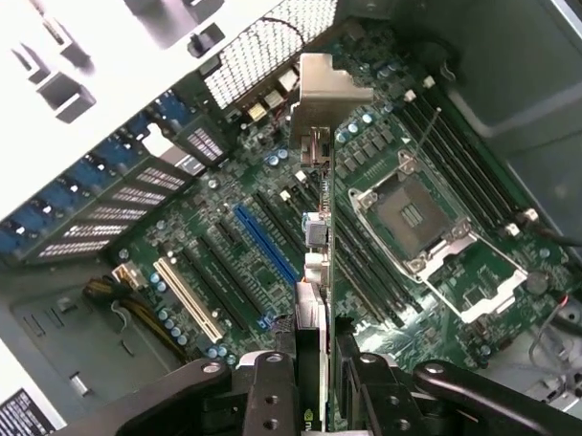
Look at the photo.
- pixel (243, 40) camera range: 22.7 cm
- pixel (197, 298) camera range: 32.7 cm
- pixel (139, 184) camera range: 25.3 cm
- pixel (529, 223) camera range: 31.8 cm
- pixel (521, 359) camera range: 33.5 cm
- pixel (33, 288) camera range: 23.2 cm
